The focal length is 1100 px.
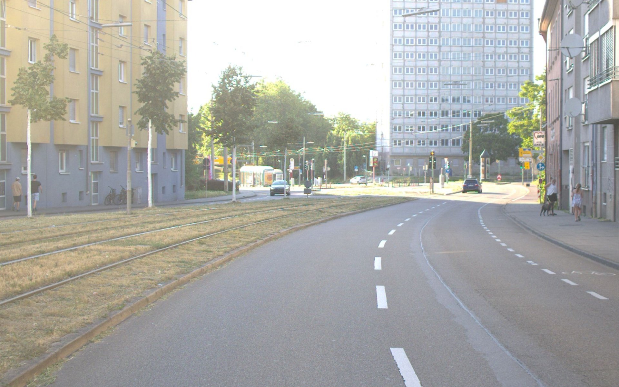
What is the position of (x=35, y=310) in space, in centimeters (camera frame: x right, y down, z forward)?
(-276, 122, 1119)

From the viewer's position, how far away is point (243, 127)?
209 feet

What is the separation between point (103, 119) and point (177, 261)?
4986cm

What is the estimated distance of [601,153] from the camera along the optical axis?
44.9 metres

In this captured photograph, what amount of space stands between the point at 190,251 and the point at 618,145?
2421 centimetres

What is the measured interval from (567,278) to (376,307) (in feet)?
18.9

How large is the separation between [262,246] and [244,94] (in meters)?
42.1

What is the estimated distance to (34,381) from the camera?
7894mm

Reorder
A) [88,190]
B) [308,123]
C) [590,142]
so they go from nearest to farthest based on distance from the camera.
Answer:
[590,142] < [88,190] < [308,123]

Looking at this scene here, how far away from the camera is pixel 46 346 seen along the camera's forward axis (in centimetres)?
885

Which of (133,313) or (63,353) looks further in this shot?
(133,313)

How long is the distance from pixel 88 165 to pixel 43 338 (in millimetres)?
54622

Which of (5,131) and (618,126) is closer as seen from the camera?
(618,126)

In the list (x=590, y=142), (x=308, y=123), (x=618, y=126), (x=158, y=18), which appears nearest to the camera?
(x=618, y=126)

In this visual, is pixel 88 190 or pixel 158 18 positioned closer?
pixel 88 190

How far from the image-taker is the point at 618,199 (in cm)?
3989

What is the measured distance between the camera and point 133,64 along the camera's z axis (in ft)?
227

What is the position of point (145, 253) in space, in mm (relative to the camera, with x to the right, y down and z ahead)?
(-2745, 1076, 18705)

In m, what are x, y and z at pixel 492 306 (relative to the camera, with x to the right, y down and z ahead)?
(2.25, 1.41, 13.42)

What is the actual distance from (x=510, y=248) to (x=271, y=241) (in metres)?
5.47

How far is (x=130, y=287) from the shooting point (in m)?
13.5

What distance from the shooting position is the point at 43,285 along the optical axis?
13319 millimetres

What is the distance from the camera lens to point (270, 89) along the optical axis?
214 feet
